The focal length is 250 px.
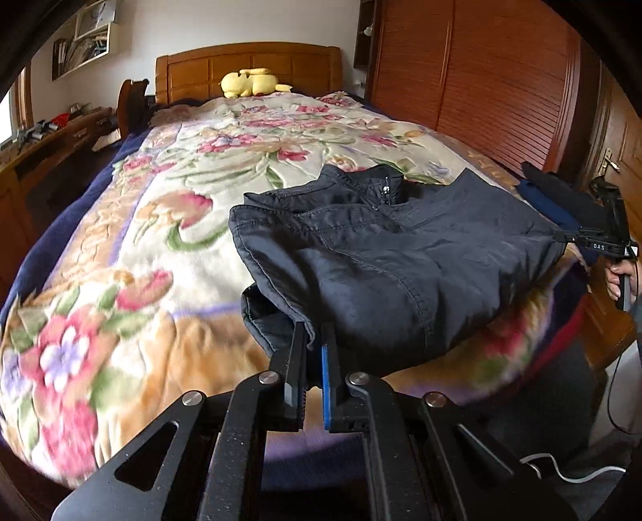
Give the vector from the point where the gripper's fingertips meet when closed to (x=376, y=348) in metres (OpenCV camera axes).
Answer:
(0.037, 0.012, 0.004)

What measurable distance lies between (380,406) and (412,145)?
2.968 feet

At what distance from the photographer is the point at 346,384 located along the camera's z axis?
0.076 m

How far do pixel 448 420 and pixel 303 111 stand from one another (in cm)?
138.0

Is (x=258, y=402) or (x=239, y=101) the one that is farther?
(x=239, y=101)

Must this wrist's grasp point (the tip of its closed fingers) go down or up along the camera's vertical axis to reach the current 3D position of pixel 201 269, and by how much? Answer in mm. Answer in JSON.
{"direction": "up", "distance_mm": 34}

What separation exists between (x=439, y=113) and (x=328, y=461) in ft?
4.647

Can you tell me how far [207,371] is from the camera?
16.8cm

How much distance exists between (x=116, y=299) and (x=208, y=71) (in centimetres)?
179.7

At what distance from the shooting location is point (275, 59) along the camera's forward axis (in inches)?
51.66

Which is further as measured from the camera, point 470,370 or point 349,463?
point 470,370

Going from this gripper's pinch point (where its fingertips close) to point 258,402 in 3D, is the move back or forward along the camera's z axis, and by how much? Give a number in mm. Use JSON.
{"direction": "back", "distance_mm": 67}

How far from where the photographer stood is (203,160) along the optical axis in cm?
55.3

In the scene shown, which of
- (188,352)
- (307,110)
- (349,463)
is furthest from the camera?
(307,110)

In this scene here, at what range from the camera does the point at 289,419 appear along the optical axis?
6.3cm

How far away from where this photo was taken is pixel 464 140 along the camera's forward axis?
901 mm

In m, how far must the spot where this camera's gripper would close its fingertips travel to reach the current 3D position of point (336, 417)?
0.068

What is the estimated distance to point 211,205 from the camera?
15.35 inches

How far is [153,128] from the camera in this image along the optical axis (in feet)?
2.945

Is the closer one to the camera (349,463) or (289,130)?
(349,463)

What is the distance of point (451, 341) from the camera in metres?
0.147

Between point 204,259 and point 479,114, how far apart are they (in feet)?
3.968

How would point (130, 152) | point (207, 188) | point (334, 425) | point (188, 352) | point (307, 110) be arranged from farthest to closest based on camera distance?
point (307, 110), point (130, 152), point (207, 188), point (188, 352), point (334, 425)

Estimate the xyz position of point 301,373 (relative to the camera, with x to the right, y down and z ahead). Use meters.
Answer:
(-0.004, 0.037, 0.082)

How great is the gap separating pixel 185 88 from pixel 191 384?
1.895m

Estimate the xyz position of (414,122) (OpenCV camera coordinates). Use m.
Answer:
(0.584, -0.851, 1.160)

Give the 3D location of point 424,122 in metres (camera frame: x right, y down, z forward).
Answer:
(0.613, -0.813, 1.095)
